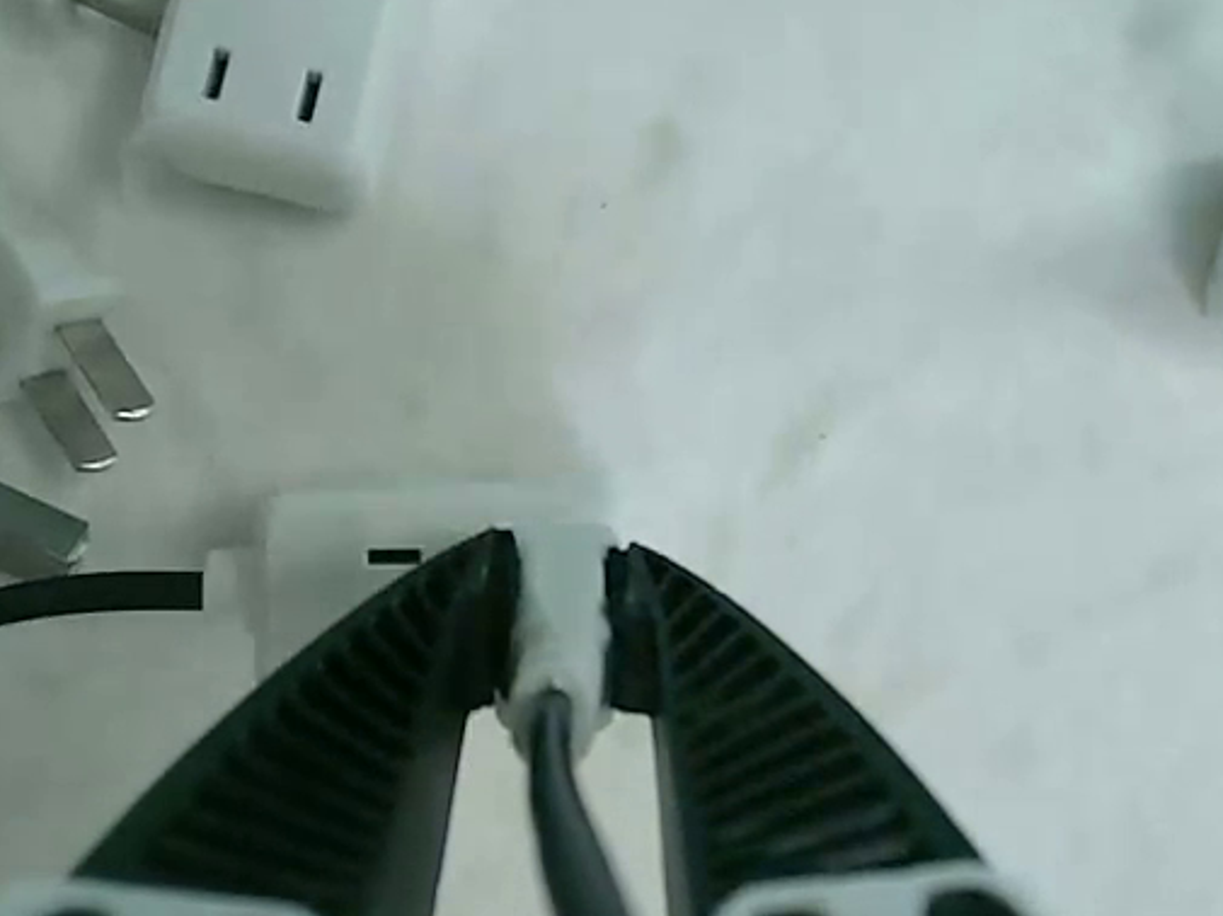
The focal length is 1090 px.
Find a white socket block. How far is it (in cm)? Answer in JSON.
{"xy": [362, 565], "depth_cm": 15.1}
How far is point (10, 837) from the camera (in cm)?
14.7
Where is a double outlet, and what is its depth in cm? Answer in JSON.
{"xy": [289, 15], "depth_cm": 13.5}
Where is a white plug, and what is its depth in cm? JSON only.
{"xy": [560, 628], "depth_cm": 12.3}
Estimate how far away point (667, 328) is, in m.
0.16
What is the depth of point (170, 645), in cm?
15.1
